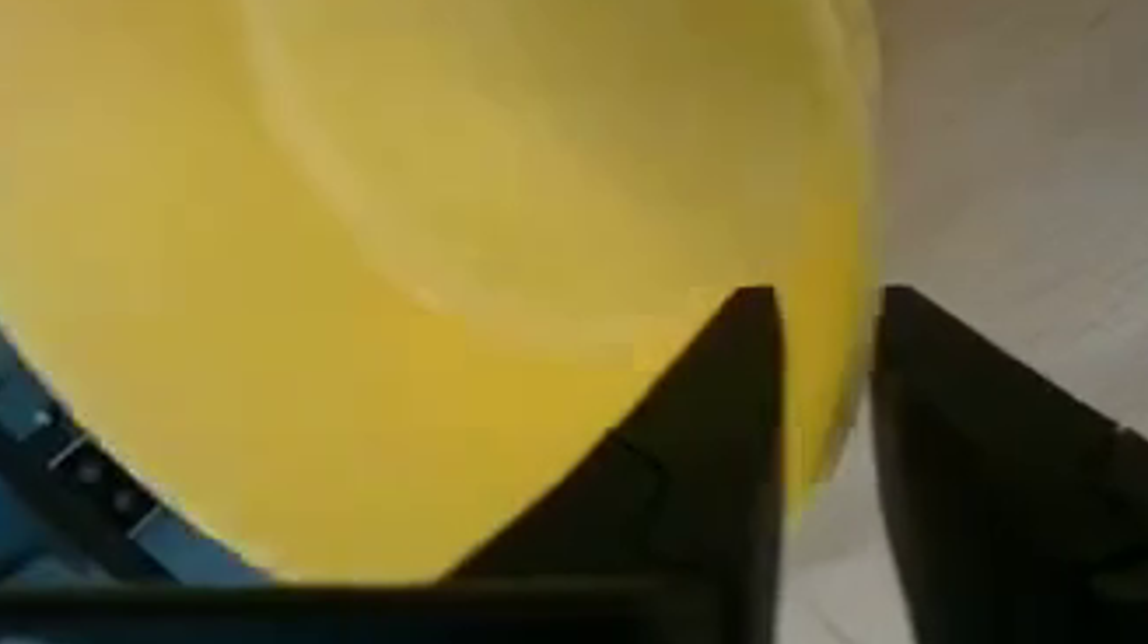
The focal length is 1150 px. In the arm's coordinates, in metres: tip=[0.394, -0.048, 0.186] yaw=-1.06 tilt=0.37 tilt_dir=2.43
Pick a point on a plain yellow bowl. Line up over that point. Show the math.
Plain yellow bowl: pixel (376, 43)
Where the gripper would land: (942, 151)
Error right in the image ≈ -0.080 m
Error up in the image ≈ 0.007 m
Image right, in the arm's axes = (cos(yaw), sin(yaw)) = (cos(-1.06), sin(-1.06)) = (0.489, -0.872)
Image up, in the arm's axes = (-sin(yaw), cos(yaw)) = (0.872, 0.489)
Move = error right * image right + error up * image up = -0.080 * (0.489, -0.872) + 0.007 * (0.872, 0.489) = (-0.033, 0.073) m
New position = tip + move = (0.394, -0.048) + (-0.033, 0.073) = (0.361, 0.025) m
Distance to move = sqrt((-0.033)^2 + 0.073^2) = 0.080 m
Lined up before the move (within 0.02 m)? 0.080 >= 0.02, so no
